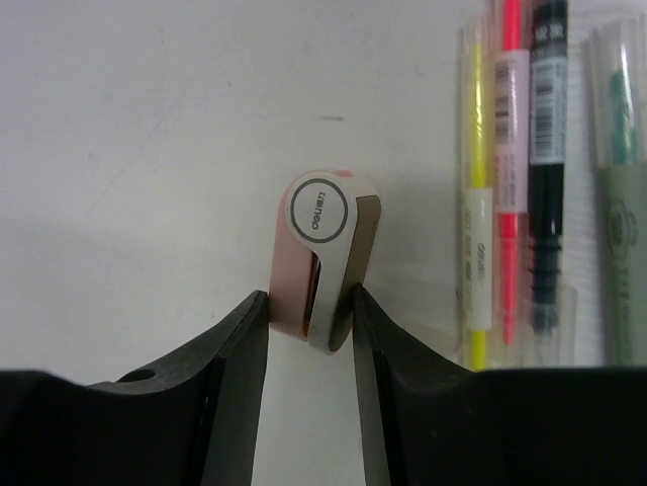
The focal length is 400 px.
Question: Does the camera see point <167, 247> at a greater distance than the small pale pink-and-white clip at <321, 258>? Reply YES or NO.
Answer: YES

Question: Depth to the pale green stick at <622, 182>, please.
Answer: 0.112 meters

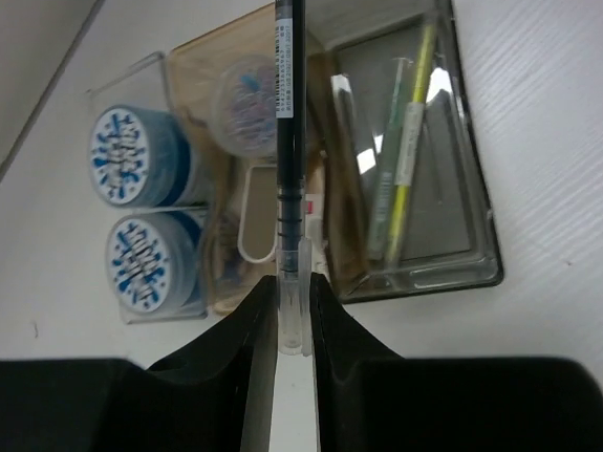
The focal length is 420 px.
Question: Does the camera see the pale clip at <254, 222> at a greater distance than the slim dark stick at <286, 102>? Reply YES or NO.
Answer: YES

Question: Depth to the tray at <483, 251>, please.
Answer: 0.237 meters

